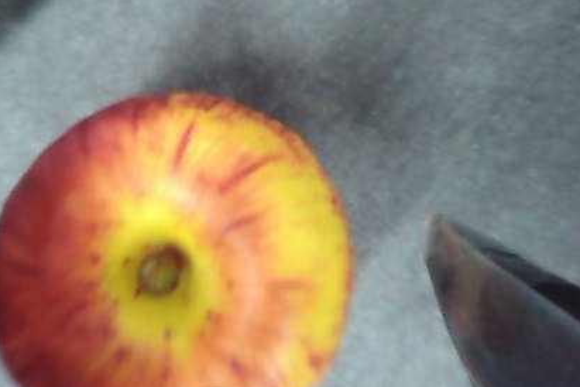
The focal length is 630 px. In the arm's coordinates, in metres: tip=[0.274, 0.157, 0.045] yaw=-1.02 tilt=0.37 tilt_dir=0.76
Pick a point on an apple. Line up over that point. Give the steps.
Apple: pixel (171, 264)
Going straight down, the gripper lands at: (209, 231)
Gap right in the picture ≈ -0.005 m
Gap up in the picture ≈ -0.003 m
Picture right, in the arm's axes = (cos(yaw), sin(yaw)) = (cos(-1.02), sin(-1.02)) = (0.523, -0.852)
Picture up, in the arm's axes = (-sin(yaw), cos(yaw)) = (0.852, 0.523)
Move = gap right · picture right + gap up · picture up = -0.005 · (0.523, -0.852) + (-0.003) · (0.852, 0.523) = (-0.005, 0.003) m
Goal = tip + move = (0.274, 0.157) + (-0.005, 0.003) = (0.269, 0.160) m
Length of the move = √((-0.005)² + 0.003²) = 0.006 m
Lined up before moving (within 0.02 m)? 0.006 < 0.02, so yes
